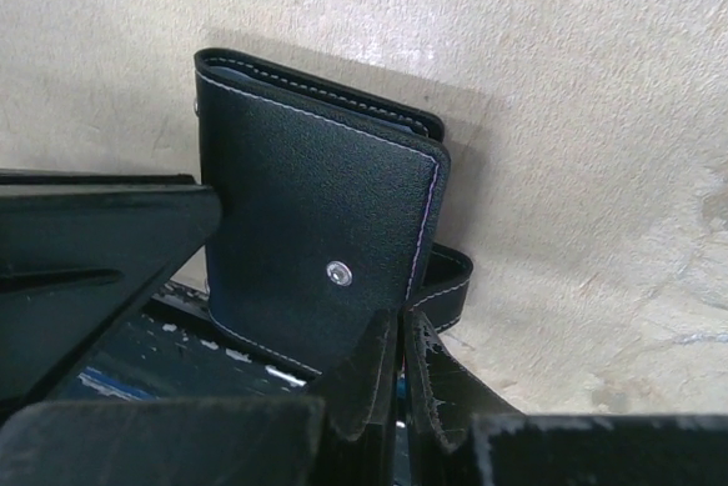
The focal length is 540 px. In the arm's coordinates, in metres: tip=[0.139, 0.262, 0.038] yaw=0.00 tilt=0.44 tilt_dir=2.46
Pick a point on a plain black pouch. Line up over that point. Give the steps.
Plain black pouch: at (324, 158)
Going straight down, the gripper lands at: (424, 287)
Gap right in the picture ≈ -0.028 m
Gap up in the picture ≈ 0.040 m
Picture right, in the arm's axes = (cos(yaw), sin(yaw)) = (cos(0.00), sin(0.00)) = (1.000, 0.000)
Picture up, in the arm's axes = (-sin(yaw), cos(yaw)) = (0.000, 1.000)
Move = gap right × picture right + gap up × picture up = -0.028 × (1.000, 0.000) + 0.040 × (0.000, 1.000) = (-0.028, 0.040) m
Target = tip + move = (0.139, 0.262) + (-0.028, 0.040) = (0.111, 0.302) m
Length of the move = √((-0.028)² + 0.040²) = 0.049 m
Lined up to begin with (within 0.02 m)? 0.049 ≥ 0.02, so no
